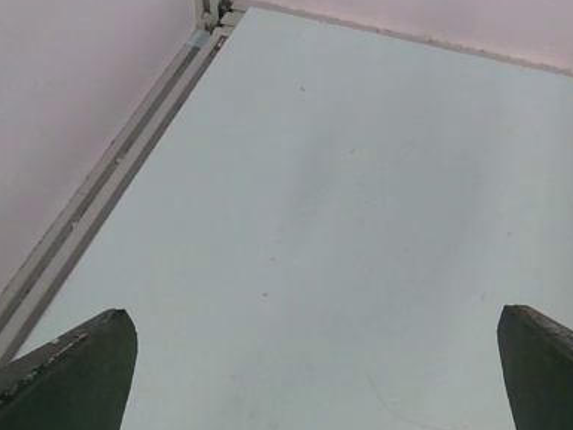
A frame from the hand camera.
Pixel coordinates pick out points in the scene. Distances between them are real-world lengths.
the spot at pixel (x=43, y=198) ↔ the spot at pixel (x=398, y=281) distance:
30.5 centimeters
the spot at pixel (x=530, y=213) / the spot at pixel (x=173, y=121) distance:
32.2 centimeters
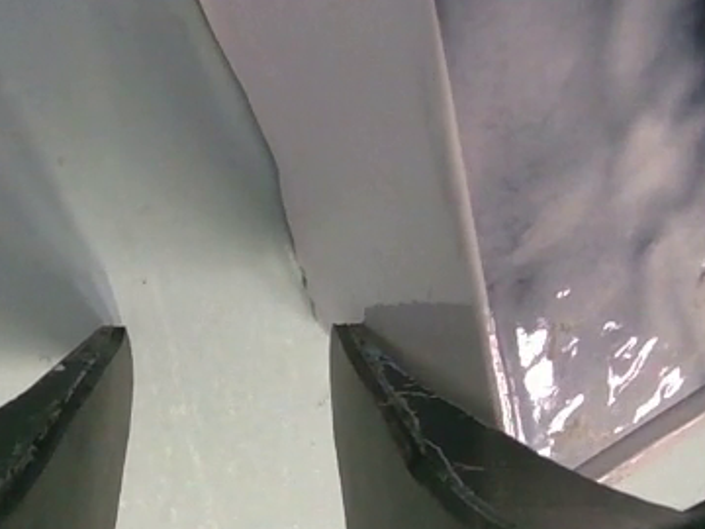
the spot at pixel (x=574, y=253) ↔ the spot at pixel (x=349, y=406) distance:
3.8 centimeters
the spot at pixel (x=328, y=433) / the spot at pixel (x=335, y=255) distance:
5.7 centimeters
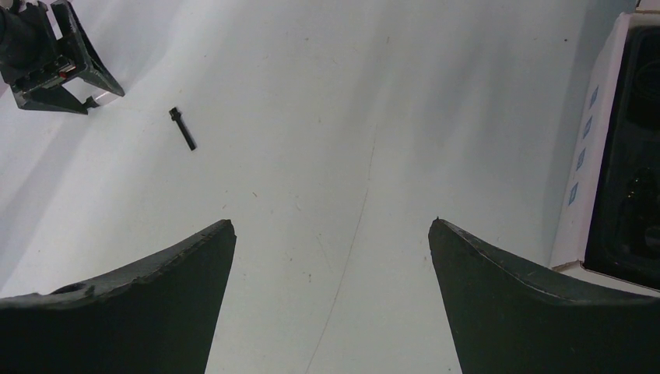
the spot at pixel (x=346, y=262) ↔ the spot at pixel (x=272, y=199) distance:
10.5 centimeters
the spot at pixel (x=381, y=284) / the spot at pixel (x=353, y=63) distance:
25.0 centimeters
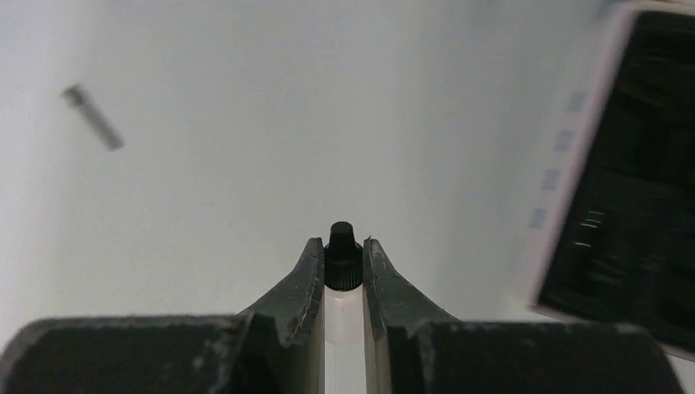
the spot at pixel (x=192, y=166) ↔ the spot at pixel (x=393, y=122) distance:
19.5 centimeters
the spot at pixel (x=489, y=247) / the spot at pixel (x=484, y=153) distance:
7.8 centimeters
